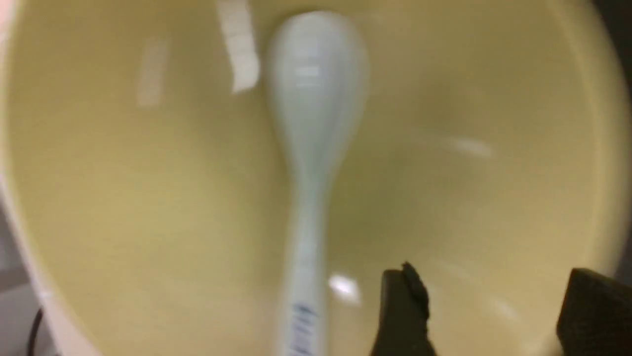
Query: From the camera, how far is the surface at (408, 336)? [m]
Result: 0.084
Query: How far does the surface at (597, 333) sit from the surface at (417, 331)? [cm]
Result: 4.6
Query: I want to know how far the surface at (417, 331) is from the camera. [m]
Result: 0.086
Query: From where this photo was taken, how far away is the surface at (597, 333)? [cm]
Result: 10.1
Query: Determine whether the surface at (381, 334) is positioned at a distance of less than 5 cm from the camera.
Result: No
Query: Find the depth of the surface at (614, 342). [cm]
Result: 9.3
